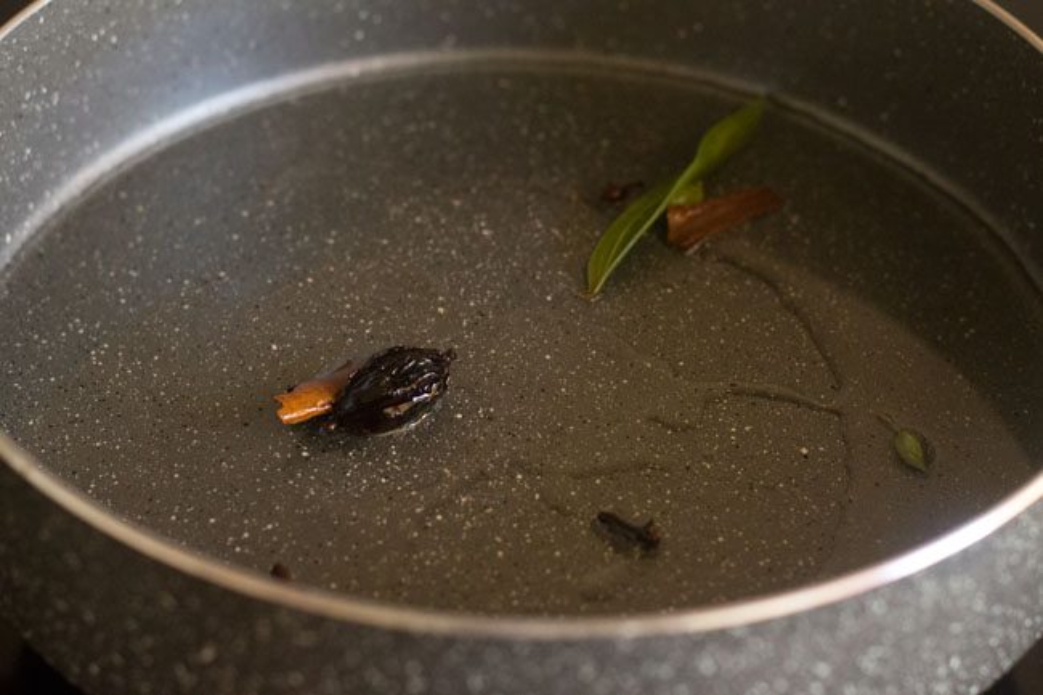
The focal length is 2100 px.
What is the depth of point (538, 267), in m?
0.566
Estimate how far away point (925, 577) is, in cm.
42.6
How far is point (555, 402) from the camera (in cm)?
52.9
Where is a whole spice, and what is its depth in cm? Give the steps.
Location: (669, 193)
Edge pixels: (588, 275), (762, 101)
Size in pixels = √((762 - 588)² + (275 - 101)²) = 246 px
True size ≈ 6.8 cm
Distance = focal length × true size / size in pixels = 2100 × 6.8 / 246 = 58.0 cm
